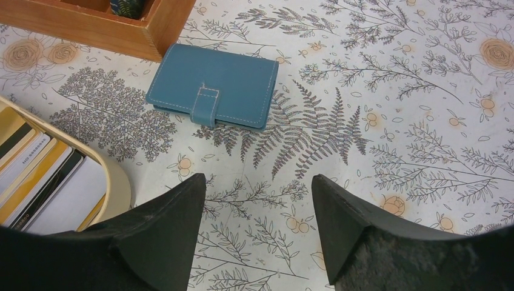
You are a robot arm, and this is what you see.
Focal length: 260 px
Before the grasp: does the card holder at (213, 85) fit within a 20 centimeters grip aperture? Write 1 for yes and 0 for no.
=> 1
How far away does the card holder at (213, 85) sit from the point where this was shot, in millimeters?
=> 229
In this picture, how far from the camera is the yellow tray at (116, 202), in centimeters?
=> 19.5
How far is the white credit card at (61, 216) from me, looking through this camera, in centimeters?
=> 20.3
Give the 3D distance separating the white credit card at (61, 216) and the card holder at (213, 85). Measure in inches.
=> 6.3
